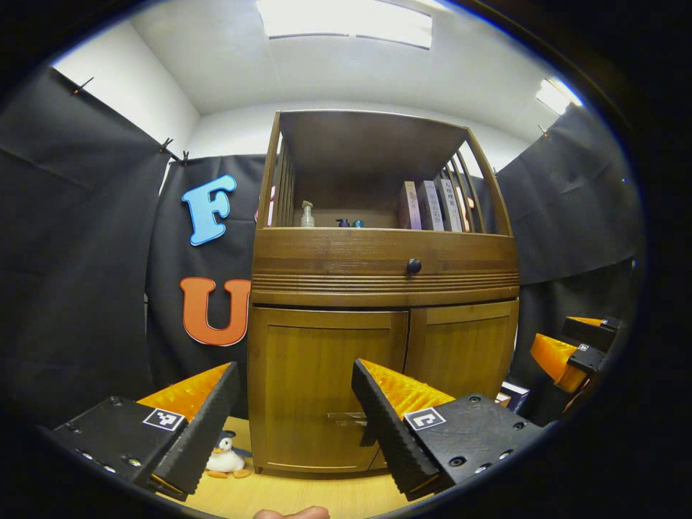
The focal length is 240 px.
1. Measure the shoe cabinet at <383, 267> to the dark knob at <413, 266>, straight line.
51 mm.
2. Q: distance between the spot at pixel <332, 133> and the spot at pixel <436, 251>?
489 mm.
3. How far is the shoe cabinet at <383, 267> from where the picture was taken?
378 mm.
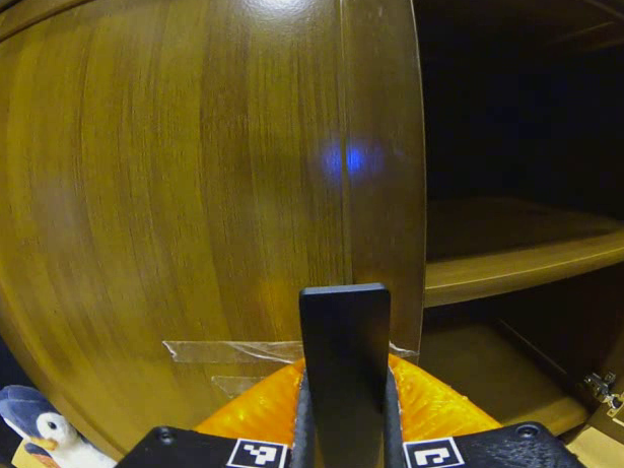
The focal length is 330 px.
4. Measure the spot at pixel <386, 108> to the spot at pixel <183, 327>, straight line.
153 mm.
5. Q: distance between the spot at pixel <106, 140> and the spot at pixel <250, 307>?
112 mm.
6. How far is the spot at pixel <386, 108> from where the picture was taken?
121 mm.
